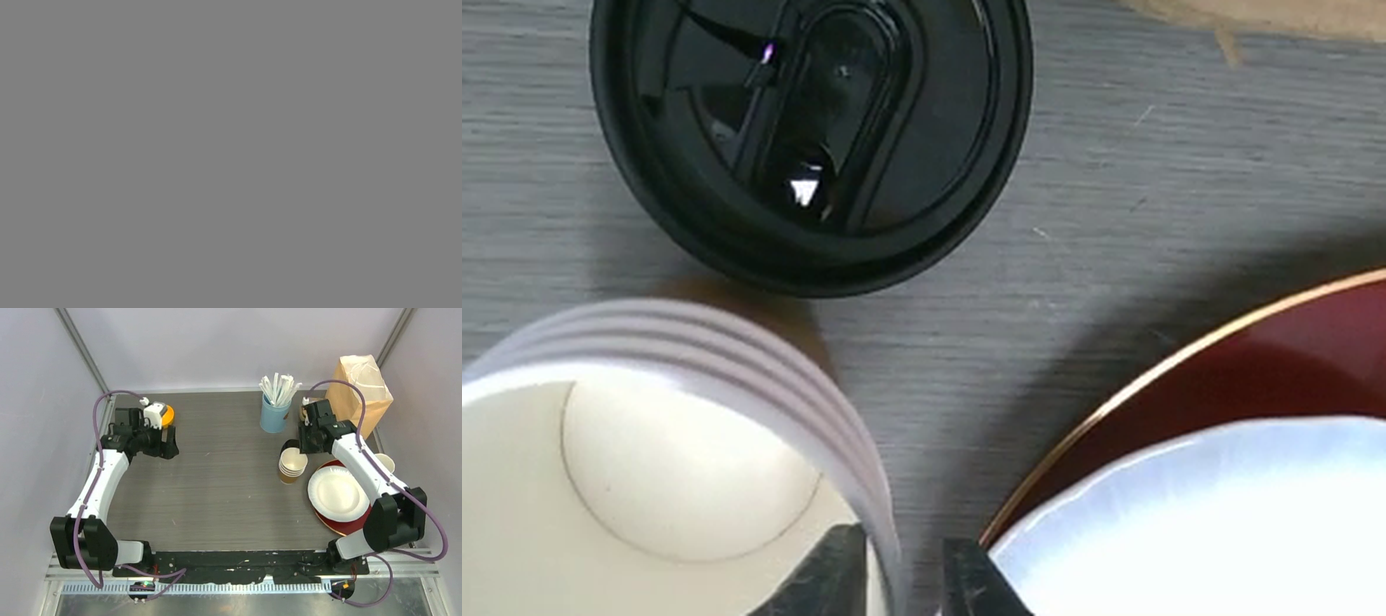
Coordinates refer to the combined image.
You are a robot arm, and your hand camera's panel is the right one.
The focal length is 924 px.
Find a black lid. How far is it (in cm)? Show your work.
Location: (814, 79)
Opposite edges: (592, 89), (1031, 89)
Size in pixels = 1031 − 592 = 439 px
Physical size ≈ 8.4 cm
Depth = focal length × physical size ÷ size in pixels = 924 × 8.4 ÷ 439 = 17.7 cm
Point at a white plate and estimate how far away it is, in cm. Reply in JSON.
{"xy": [1314, 563], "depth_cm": 25.8}
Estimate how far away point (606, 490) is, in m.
0.206
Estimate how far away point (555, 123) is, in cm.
23.3
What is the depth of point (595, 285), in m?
0.249
